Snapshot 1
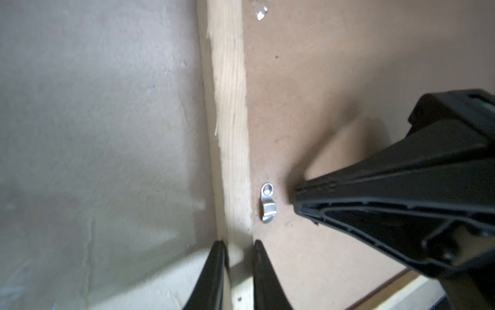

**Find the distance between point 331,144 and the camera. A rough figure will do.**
Roughly 0.12m

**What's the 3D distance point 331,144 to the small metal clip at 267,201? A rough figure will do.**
Roughly 0.06m

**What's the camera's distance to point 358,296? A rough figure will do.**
Roughly 0.18m

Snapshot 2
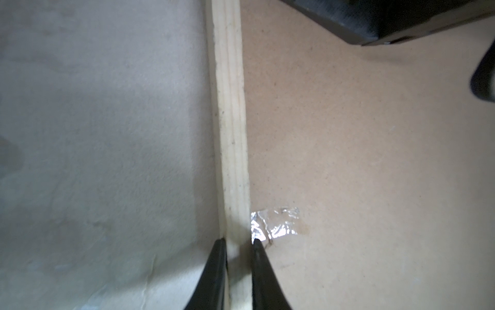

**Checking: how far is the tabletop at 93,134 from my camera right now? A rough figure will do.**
Roughly 0.09m

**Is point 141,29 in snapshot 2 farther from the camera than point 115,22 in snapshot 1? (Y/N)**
Y

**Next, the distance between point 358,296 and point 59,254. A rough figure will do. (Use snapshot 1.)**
Roughly 0.24m

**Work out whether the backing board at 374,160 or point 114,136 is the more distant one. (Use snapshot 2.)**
The backing board at 374,160

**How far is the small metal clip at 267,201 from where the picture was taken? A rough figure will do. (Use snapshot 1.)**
Roughly 0.11m

